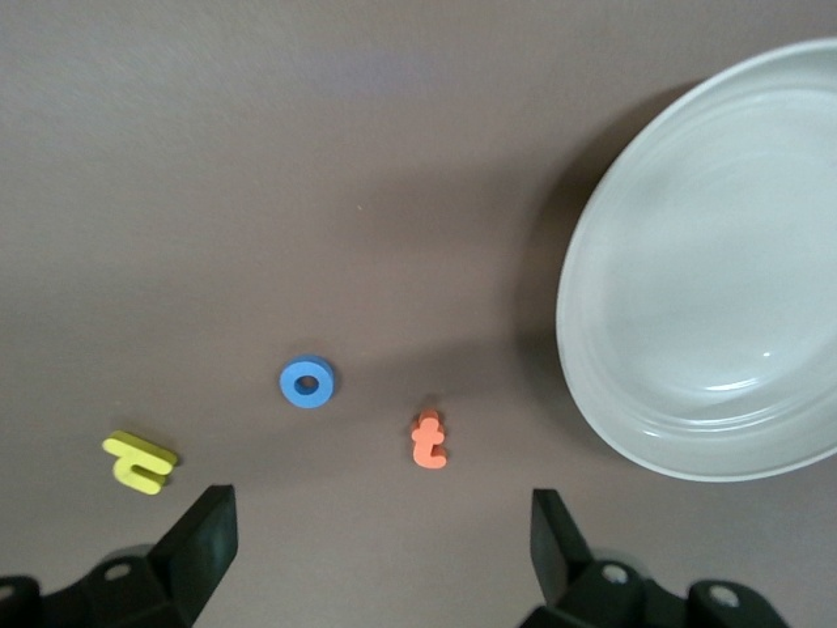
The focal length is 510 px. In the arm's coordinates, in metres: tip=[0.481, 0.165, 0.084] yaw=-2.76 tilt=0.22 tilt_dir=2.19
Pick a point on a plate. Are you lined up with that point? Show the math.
Plate: pixel (696, 319)
Spot straight below the gripper: (387, 377)
Error right in the picture ≈ 0.151 m
Error up in the picture ≈ 0.027 m
Picture right, in the arm's axes = (cos(yaw), sin(yaw)) = (cos(-2.76), sin(-2.76)) = (-0.928, -0.372)
Picture up, in the arm's axes = (-sin(yaw), cos(yaw)) = (0.372, -0.928)
Move = error right · picture right + error up · picture up = 0.151 · (-0.928, -0.372) + 0.027 · (0.372, -0.928) = (-0.130, -0.081) m
New position = tip + move = (0.481, 0.165) + (-0.130, -0.081) = (0.351, 0.084) m
Length of the move = √((-0.130)² + (-0.081)²) = 0.153 m
Lined up (within 0.02 m)? 0.153 ≥ 0.02, so no
